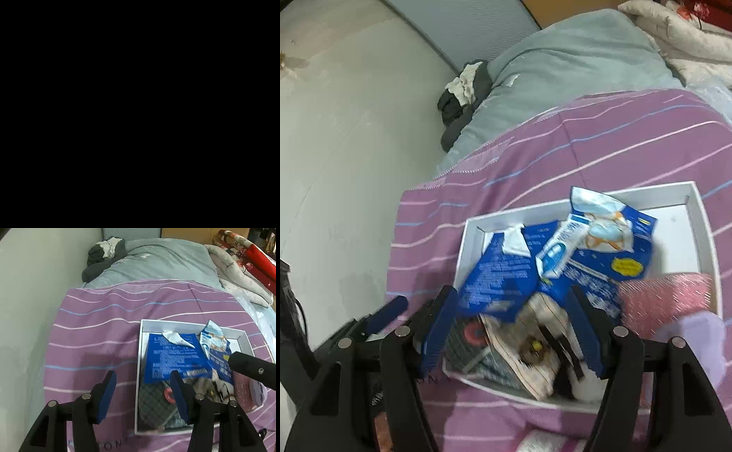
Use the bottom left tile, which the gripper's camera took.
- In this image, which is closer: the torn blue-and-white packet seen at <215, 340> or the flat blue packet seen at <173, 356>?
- the flat blue packet
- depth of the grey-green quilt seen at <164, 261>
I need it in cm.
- roughly 46.0cm
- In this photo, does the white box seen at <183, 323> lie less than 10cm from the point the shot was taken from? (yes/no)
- no
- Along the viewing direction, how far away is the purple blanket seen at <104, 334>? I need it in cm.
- roughly 21.3cm
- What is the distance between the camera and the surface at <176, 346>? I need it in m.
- roughly 0.207m
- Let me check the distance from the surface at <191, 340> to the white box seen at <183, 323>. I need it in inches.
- roughly 1.4in
